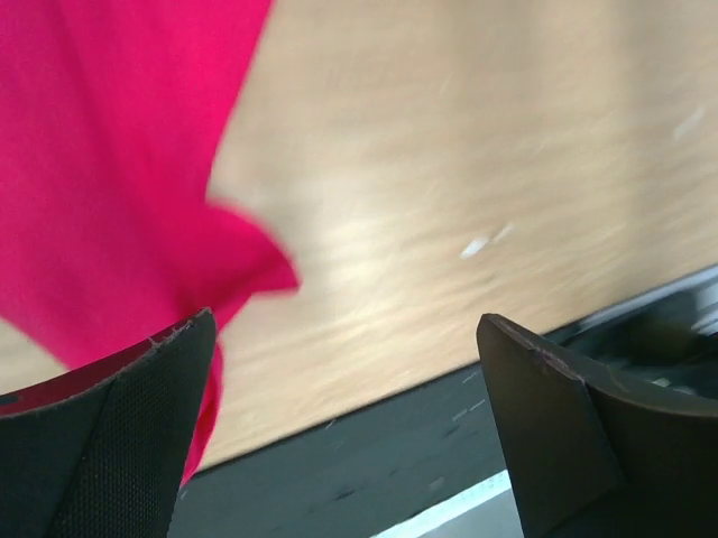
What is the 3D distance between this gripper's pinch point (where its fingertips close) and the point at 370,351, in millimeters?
194

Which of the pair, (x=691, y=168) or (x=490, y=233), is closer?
(x=490, y=233)

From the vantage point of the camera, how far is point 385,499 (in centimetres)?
35.2

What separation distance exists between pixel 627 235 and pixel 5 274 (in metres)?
0.499

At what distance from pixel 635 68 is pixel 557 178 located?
144mm

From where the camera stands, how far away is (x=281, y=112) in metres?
0.297

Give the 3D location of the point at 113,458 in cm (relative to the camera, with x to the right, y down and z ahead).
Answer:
(-4.9, 3.7, 8.7)

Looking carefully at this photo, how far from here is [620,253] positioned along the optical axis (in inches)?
17.04

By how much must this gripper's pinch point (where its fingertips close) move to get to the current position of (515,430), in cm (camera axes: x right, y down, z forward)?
(4.6, 2.5, -3.0)

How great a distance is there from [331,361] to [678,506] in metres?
0.274

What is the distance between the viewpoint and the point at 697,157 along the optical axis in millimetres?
463

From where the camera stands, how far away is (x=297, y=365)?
0.318 metres

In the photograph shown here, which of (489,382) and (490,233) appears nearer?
(489,382)

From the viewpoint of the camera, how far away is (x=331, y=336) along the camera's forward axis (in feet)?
1.068

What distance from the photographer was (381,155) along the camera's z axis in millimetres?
328

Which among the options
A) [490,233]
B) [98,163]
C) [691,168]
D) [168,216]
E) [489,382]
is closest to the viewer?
[489,382]

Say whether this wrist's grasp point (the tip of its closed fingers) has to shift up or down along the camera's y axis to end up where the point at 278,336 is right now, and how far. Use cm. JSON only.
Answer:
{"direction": "down", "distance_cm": 2.8}

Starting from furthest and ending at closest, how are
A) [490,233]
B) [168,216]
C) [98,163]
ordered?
[490,233]
[168,216]
[98,163]

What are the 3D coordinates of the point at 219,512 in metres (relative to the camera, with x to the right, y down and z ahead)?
(-0.097, 0.167, 0.301)

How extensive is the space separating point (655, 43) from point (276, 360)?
464 millimetres

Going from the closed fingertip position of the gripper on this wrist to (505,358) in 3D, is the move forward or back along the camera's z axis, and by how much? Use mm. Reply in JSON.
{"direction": "back", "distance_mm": 23}

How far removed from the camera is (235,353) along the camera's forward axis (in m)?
0.300

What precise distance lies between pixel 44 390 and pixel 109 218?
0.191m

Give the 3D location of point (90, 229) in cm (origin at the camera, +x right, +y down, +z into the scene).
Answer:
(-15.0, -2.4, 24.3)

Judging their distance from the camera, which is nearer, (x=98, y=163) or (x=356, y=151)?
(x=98, y=163)

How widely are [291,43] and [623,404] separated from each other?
11.74 inches

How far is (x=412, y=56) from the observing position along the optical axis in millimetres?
330
